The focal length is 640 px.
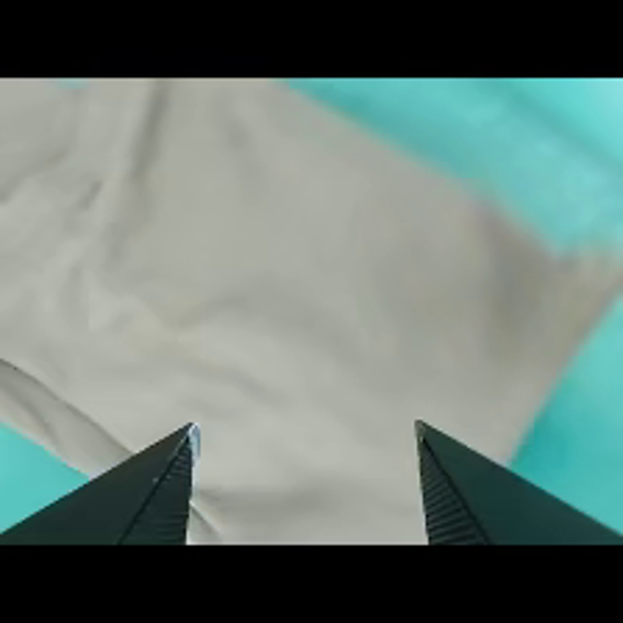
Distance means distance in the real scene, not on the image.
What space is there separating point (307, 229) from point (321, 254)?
0.056 ft

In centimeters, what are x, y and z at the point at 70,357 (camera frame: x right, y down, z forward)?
(-12.8, 0.7, 40.9)

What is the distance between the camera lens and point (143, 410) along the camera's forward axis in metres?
0.393

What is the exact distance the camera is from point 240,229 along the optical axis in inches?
14.90

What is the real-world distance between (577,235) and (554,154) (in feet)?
0.146

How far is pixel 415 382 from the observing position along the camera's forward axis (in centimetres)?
34.5

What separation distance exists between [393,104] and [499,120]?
0.058 m

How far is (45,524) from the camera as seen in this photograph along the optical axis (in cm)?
10.8

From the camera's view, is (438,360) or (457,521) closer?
(457,521)

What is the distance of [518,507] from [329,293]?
0.249 meters

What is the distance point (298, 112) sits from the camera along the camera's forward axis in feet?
1.223

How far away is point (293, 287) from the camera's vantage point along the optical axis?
14.47 inches

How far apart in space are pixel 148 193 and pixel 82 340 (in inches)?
4.04

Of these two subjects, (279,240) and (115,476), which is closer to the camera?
(115,476)

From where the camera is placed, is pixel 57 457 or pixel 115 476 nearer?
pixel 115 476

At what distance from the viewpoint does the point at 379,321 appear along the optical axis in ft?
1.156

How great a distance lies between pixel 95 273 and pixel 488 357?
9.54 inches

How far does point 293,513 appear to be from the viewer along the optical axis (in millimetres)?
361

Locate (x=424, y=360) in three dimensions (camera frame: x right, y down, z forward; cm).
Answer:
(8.3, 0.8, 34.4)

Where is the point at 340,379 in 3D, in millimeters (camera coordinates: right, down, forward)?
(39, 19, 357)

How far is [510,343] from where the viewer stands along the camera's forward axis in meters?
0.332
